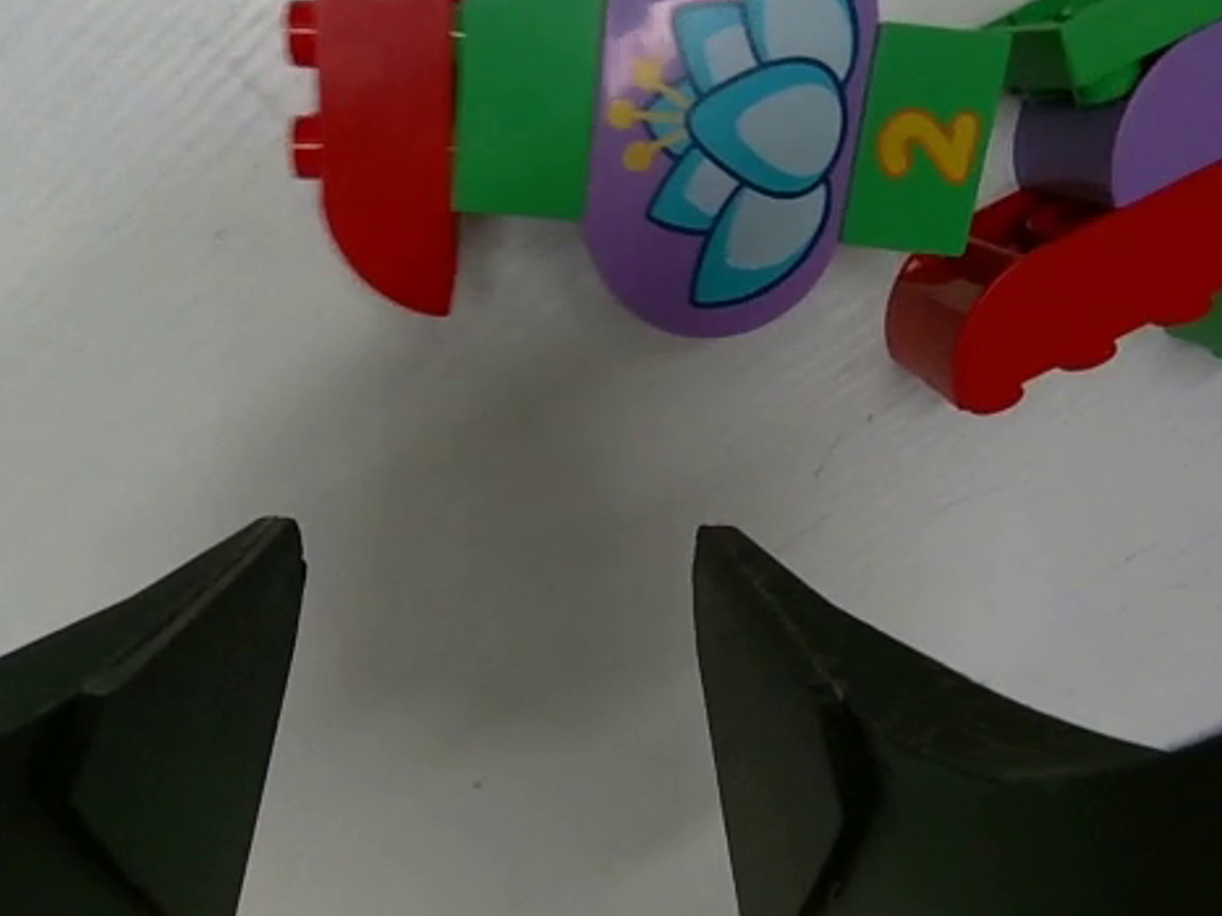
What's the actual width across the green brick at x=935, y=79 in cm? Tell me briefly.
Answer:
I'd estimate 1.9 centimeters.
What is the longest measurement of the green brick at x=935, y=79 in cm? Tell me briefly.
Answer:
About 3.1 centimeters.
